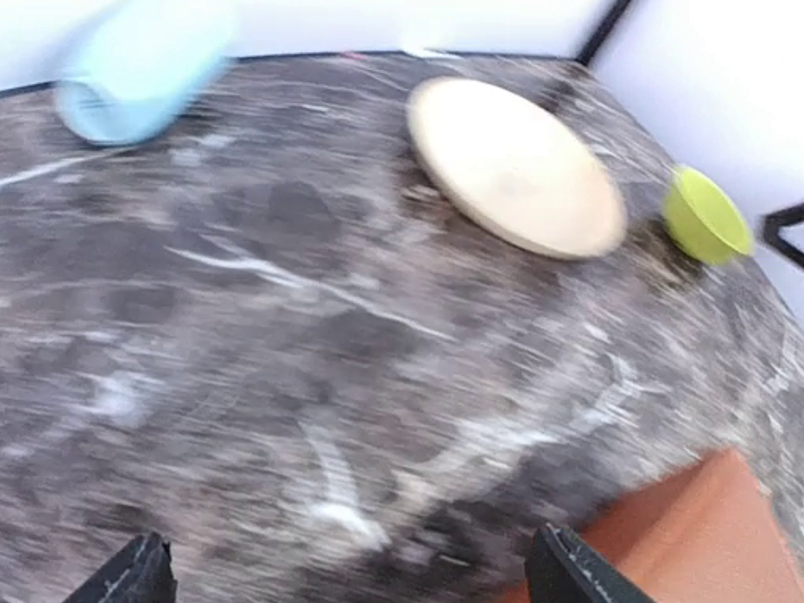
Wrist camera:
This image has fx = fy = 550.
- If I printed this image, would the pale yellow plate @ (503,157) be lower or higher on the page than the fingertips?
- higher
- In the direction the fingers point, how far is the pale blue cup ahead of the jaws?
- 24.6 cm
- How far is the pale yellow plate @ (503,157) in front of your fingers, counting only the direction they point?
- 39.3 cm
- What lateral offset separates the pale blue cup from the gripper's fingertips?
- left: 12.1 cm
